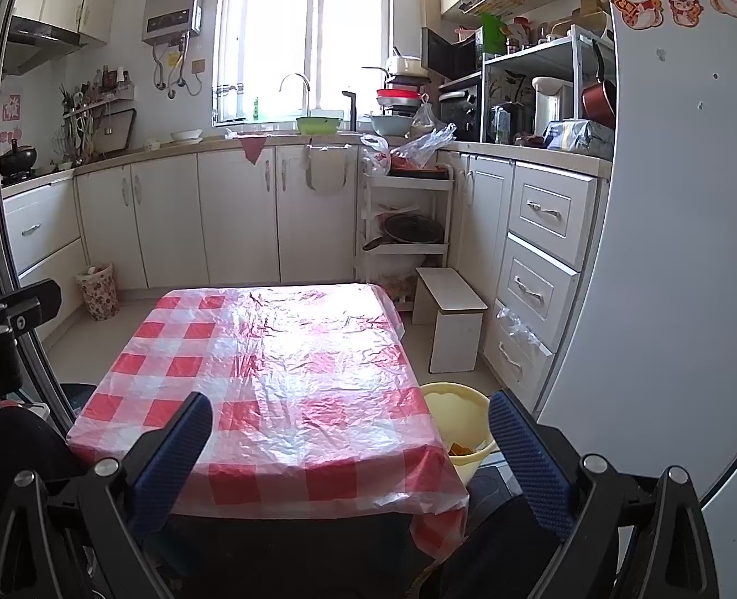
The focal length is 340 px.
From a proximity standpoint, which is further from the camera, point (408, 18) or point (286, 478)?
point (408, 18)

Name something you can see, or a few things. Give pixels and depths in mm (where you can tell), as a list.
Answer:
- yellow bin [456,422]: 737 mm
- bright window [304,35]

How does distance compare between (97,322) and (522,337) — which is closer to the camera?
(522,337)

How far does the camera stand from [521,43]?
1055mm

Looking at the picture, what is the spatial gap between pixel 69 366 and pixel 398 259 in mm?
1511

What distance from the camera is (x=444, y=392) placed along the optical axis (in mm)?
729

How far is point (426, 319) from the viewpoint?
144.2 centimetres

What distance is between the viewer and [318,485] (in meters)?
0.330

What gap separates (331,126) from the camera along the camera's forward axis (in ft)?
4.647

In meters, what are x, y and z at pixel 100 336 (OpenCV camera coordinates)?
(-1.237, 0.170, 1.210)

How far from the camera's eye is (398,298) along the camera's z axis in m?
1.481

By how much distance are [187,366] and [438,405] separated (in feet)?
1.734

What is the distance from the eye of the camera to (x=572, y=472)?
0.226 feet

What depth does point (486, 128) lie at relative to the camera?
1.295 meters

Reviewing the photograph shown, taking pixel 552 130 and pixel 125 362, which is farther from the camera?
pixel 552 130

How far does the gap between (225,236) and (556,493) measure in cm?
163.1

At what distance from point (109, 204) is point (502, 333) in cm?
181.4

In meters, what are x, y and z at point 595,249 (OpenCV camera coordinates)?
(0.521, -0.114, 0.647)
